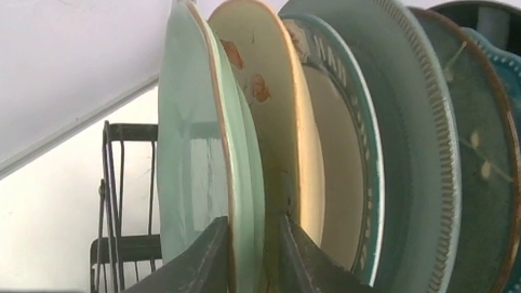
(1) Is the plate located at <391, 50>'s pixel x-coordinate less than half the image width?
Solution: No
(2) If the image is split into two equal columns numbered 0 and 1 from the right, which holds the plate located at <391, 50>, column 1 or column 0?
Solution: Column 0
